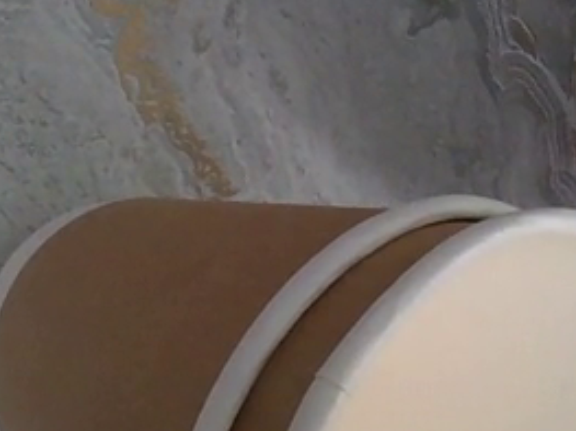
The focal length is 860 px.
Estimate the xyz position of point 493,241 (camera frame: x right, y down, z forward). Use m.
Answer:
(0.023, 0.003, 0.098)

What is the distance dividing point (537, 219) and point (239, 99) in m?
0.124

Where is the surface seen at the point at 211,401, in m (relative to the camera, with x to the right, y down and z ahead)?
(-0.008, 0.020, 0.090)

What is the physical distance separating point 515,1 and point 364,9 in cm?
5.4

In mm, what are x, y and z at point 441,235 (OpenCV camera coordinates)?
(17, 2, 98)

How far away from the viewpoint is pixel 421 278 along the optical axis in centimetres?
9.0

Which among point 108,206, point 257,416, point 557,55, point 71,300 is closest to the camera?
point 257,416

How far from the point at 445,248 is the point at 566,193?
209 millimetres

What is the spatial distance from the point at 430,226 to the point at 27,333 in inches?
3.19

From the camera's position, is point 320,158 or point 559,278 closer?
point 559,278

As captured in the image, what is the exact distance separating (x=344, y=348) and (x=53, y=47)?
12.8cm

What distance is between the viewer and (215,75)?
211 millimetres

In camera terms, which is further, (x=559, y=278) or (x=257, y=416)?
(x=559, y=278)

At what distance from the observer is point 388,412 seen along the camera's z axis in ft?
0.418

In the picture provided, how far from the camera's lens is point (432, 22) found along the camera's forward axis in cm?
24.3

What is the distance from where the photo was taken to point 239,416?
89mm

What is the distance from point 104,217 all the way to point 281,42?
78 millimetres

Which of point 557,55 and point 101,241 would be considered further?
point 557,55

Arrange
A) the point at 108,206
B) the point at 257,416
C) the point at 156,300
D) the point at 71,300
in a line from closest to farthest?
the point at 257,416
the point at 156,300
the point at 71,300
the point at 108,206

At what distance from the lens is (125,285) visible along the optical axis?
0.125 m

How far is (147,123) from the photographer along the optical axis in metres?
0.204

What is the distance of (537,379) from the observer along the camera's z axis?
131 mm

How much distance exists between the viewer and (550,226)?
4.13 inches
